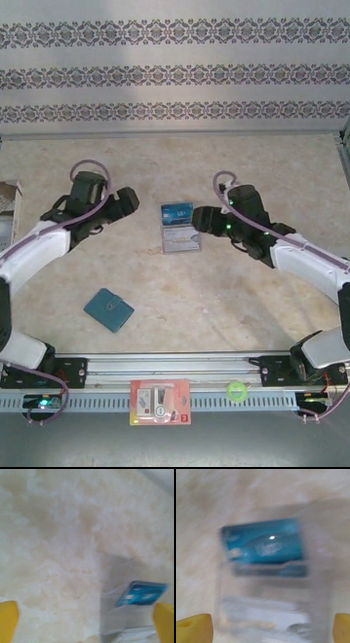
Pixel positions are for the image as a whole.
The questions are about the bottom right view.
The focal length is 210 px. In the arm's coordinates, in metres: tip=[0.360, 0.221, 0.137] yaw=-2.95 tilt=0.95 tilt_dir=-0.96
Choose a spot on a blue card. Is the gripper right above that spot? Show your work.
Blue card: pixel (264, 542)
Spot straight below the gripper: (337, 626)
Error right in the picture ≈ -0.045 m
Error up in the picture ≈ 0.075 m
Picture right, in the arm's axes = (cos(yaw), sin(yaw)) = (cos(-2.95), sin(-2.95)) = (-0.982, -0.190)
Picture up, in the arm's axes = (-sin(yaw), cos(yaw)) = (0.190, -0.982)
Move = error right · picture right + error up · picture up = -0.045 · (-0.982, -0.190) + 0.075 · (0.190, -0.982) = (0.058, -0.065) m
Target = tip + move = (0.360, 0.221) + (0.058, -0.065) = (0.418, 0.156) m
Distance to move = √(0.058² + (-0.065)²) = 0.087 m
Lined up (within 0.02 m)? 0.087 ≥ 0.02, so no
